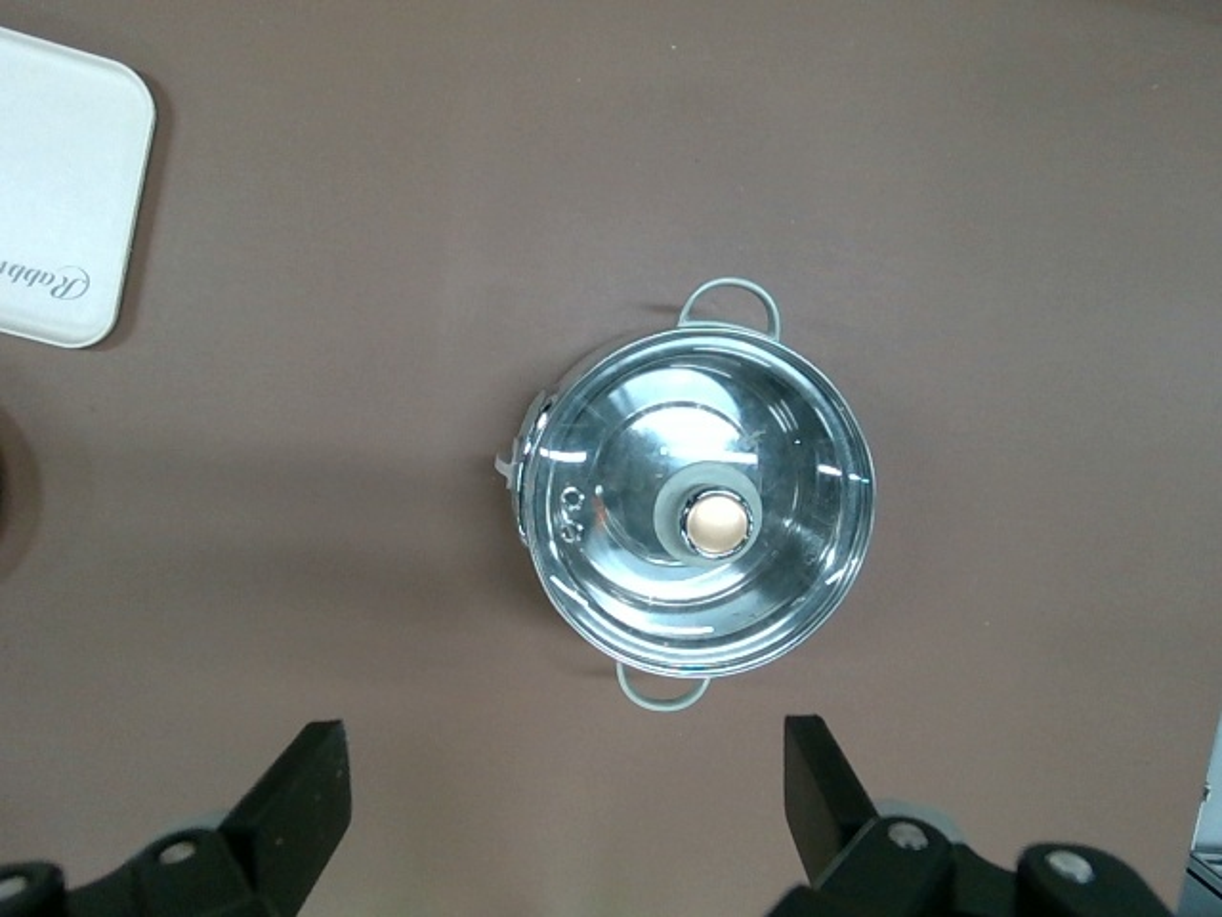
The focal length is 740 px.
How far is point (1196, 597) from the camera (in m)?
0.681
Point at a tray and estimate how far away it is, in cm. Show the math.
Location: (58, 191)
Edges: (78, 50), (78, 348)
Apparent size = 348 - 50 = 298 px
Physical size ≈ 22.3 cm
Distance from the camera = focal length × physical size / apparent size = 740 × 22.3 / 298 = 55.4 cm
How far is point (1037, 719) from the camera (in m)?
0.685
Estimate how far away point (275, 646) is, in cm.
62.5
